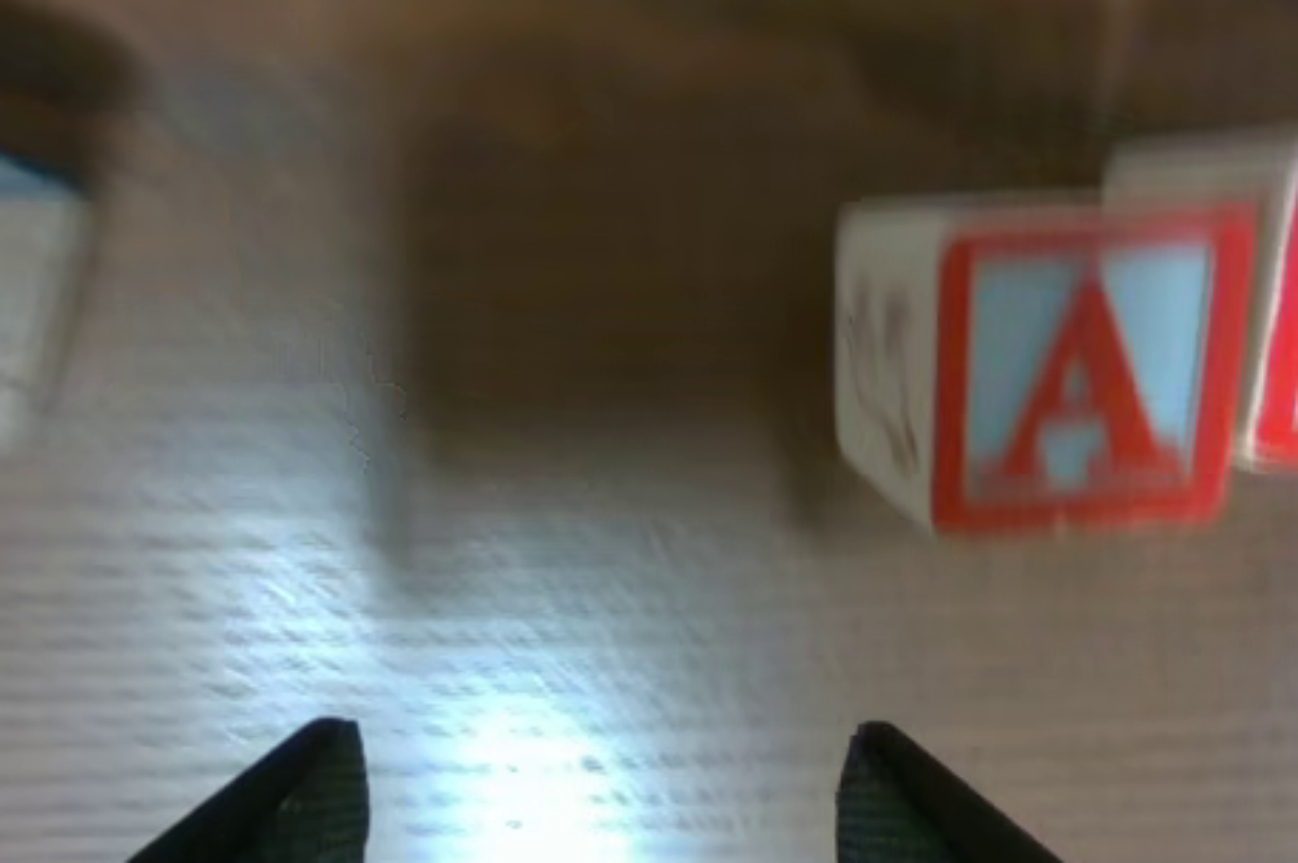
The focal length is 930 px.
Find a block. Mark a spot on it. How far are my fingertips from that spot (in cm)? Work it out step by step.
Where the fingertips would meet: at (586, 767), depth ≈ 9.5 cm
Block: at (1038, 344), depth ≈ 8.1 cm
Ahead = object depth - fingertip depth = 8.1 - 9.5 = -1.4 cm
Right of the fingertips ≈ 4.0 cm
Down from the fingertips ≈ -4.2 cm
Straight-line distance = sqrt(ahead^2 + right^2 + down^2) = sqrt((-1.4)^2 + 4.0^2 + (-4.2)^2) = 6.0 cm
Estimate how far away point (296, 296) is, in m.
0.108
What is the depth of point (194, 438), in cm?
11.2
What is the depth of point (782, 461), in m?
0.116
